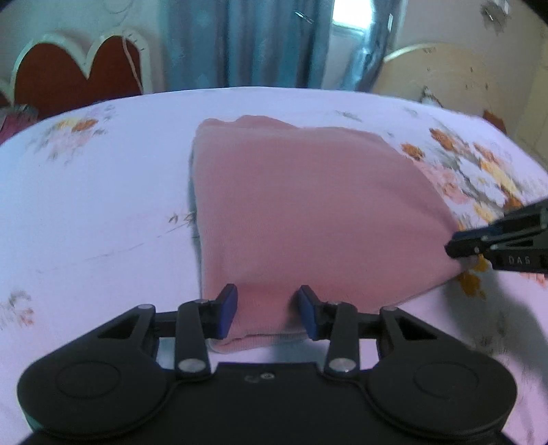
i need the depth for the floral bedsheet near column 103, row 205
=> 22.1cm
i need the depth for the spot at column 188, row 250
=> 19.0cm
